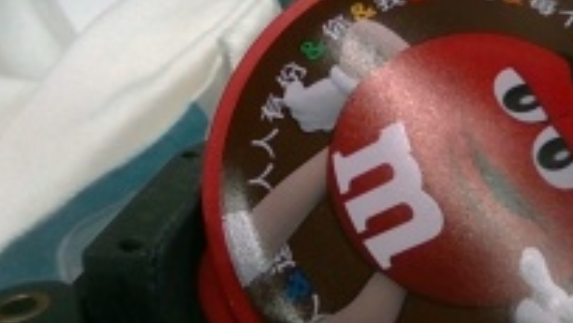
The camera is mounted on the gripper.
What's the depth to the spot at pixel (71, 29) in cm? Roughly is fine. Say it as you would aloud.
Thirty centimetres.
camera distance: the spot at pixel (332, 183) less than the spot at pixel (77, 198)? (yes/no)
Yes.
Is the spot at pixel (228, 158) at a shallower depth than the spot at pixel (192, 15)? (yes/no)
Yes.
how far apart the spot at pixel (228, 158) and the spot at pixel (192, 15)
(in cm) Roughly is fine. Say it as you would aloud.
Seventeen centimetres.
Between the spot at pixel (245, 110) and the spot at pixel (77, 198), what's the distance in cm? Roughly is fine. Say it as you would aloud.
Twelve centimetres.
